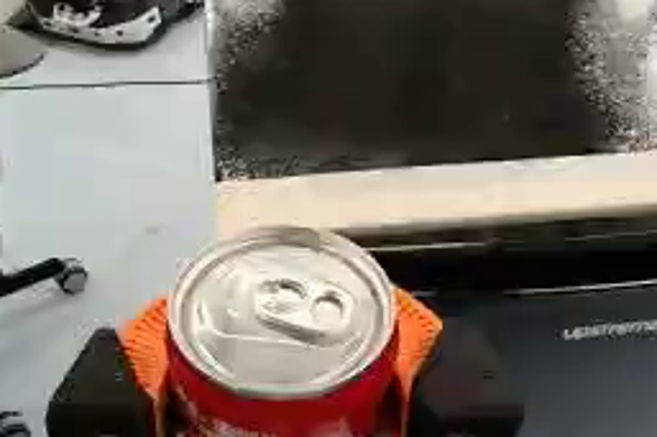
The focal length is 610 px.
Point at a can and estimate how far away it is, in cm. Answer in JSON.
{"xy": [285, 310], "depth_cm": 14.6}
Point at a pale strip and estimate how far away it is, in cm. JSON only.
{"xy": [584, 187], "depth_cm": 37.2}
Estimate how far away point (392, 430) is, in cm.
15.7
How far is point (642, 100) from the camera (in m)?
0.457
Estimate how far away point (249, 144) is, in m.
0.411
